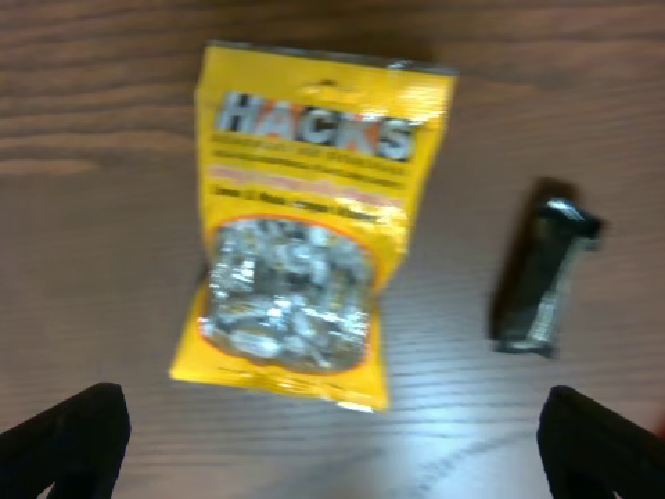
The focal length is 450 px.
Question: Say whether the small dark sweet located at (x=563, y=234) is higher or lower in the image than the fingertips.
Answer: higher

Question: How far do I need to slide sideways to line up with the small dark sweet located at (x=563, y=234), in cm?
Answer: 11cm to the right

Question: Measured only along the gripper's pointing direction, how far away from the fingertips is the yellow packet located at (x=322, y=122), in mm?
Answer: about 134mm

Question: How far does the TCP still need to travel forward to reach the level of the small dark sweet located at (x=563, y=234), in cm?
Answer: about 12cm

